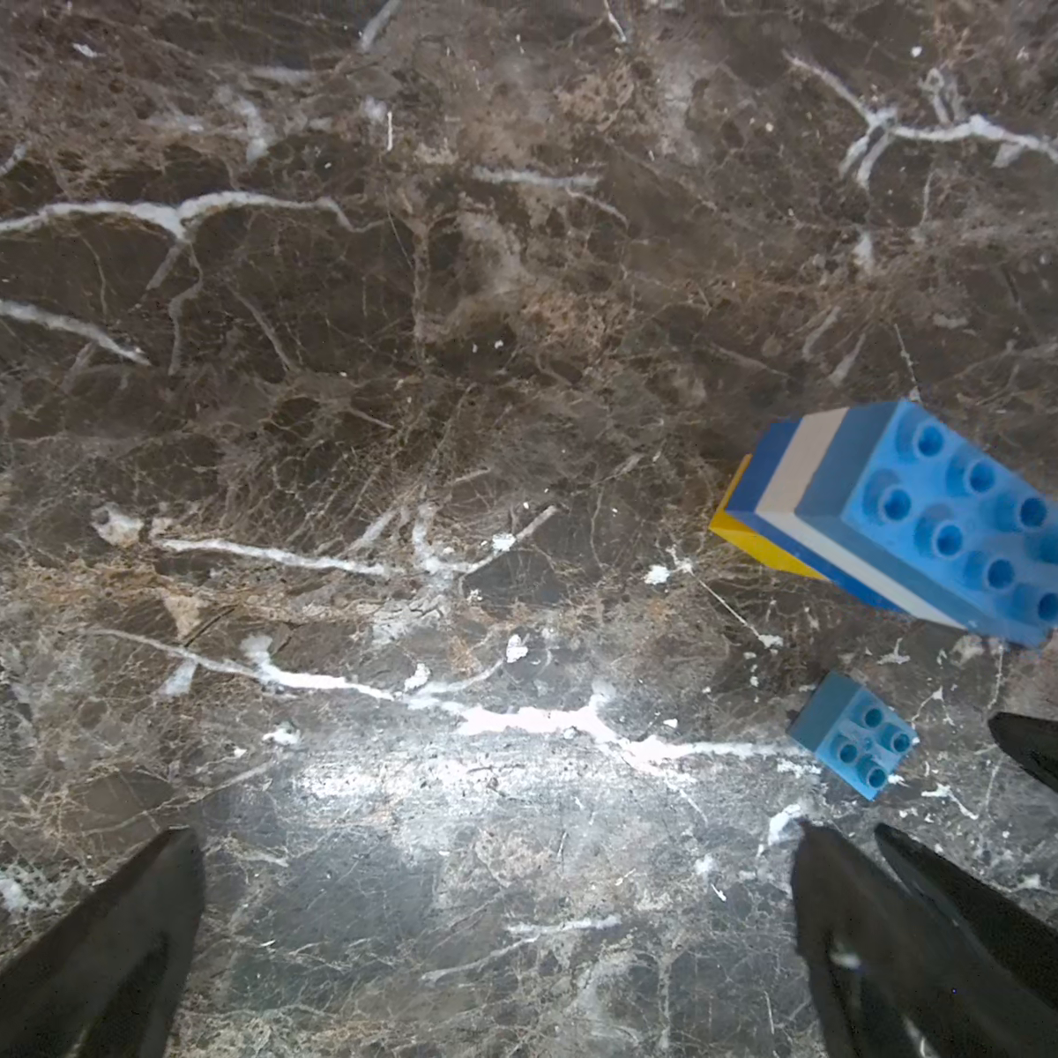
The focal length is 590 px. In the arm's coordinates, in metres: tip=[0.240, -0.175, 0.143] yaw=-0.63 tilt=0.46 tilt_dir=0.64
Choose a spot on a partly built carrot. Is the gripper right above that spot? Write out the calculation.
Partly built carrot: pixel (937, 522)
Going straight down, the gripper lands at: (445, 658)
Offset right in the image ~ 0.110 m
Offset up in the image ~ 0.051 m
Image right, in the arm's axes = (cos(yaw), sin(yaw)) = (cos(-0.63), sin(-0.63)) = (0.808, -0.589)
Image up, in the arm's axes = (-sin(yaw), cos(yaw)) = (0.589, 0.808)
Move = offset right * image right + offset up * image up = 0.110 * (0.808, -0.589) + 0.051 * (0.589, 0.808) = (0.119, -0.024) m
Goal = tip + move = (0.240, -0.175) + (0.119, -0.024) = (0.359, -0.199) m
Distance to move = sqrt(0.119**2 + (-0.024)**2) = 0.121 m
Lined up (within 0.02 m)? 0.121 >= 0.02, so no
